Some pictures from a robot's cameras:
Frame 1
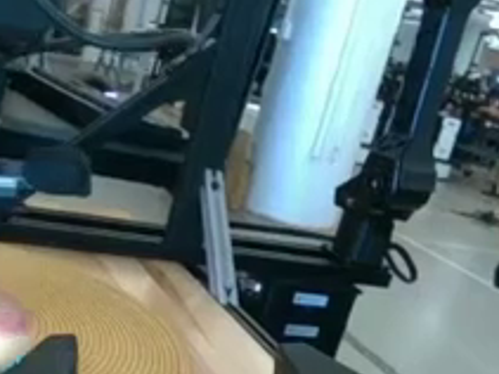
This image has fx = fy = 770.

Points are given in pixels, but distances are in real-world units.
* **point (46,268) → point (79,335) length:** 8.8 cm.
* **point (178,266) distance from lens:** 61.0 cm.
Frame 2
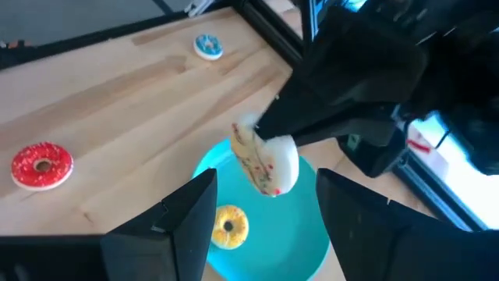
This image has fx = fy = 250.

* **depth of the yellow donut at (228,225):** 29.8 cm.
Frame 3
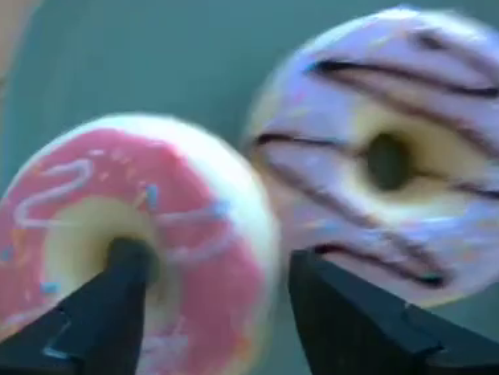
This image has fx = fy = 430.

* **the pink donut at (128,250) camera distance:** 10.2 cm.
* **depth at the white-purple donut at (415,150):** 12.8 cm.
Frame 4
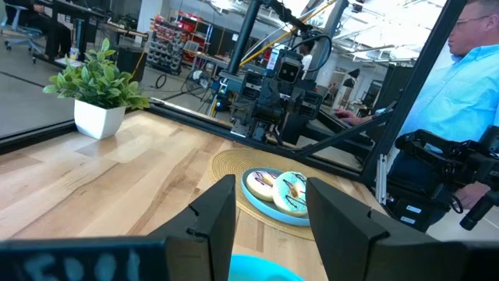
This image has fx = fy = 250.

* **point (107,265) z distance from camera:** 3.5 cm.
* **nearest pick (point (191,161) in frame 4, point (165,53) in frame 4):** Point (191,161) in frame 4.
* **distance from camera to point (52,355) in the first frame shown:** 9.4 cm.
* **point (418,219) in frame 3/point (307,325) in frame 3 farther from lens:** Point (418,219) in frame 3.
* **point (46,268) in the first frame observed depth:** 52.4 cm.
